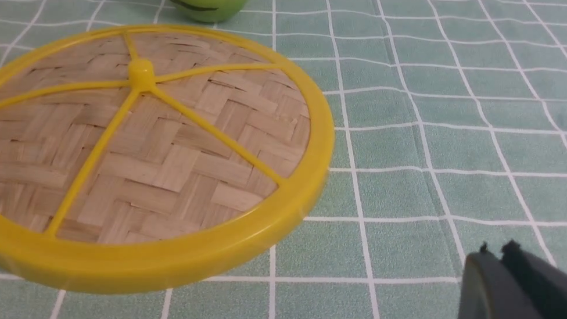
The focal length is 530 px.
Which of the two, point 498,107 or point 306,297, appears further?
point 498,107

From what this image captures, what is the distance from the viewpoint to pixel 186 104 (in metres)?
0.31

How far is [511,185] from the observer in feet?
1.06

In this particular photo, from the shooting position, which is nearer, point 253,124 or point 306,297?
point 306,297

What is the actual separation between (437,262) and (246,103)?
0.14 meters

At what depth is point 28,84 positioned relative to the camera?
0.33 meters

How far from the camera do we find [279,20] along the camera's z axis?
45.4cm

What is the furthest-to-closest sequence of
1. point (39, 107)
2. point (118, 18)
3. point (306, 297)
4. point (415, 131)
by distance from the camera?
point (118, 18)
point (415, 131)
point (39, 107)
point (306, 297)

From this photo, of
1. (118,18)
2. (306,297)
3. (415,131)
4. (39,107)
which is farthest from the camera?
(118,18)

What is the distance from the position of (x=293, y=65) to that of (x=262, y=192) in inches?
4.86

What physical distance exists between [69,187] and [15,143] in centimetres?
4.8

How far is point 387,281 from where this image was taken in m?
0.27

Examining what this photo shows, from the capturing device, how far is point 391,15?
470 mm

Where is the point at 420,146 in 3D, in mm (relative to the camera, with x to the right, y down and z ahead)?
(90, -8, 345)

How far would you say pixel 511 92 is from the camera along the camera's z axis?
395 millimetres

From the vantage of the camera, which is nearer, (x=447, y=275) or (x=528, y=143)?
(x=447, y=275)

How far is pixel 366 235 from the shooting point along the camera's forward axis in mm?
289

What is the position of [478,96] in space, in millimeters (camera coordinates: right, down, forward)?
(144, -47, 390)

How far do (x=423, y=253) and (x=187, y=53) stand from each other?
0.20m

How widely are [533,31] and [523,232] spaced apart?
0.24 metres

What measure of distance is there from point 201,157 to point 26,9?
266 mm

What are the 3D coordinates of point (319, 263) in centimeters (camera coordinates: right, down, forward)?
(1.9, 5.4, 27.4)

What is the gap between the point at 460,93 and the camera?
0.39m
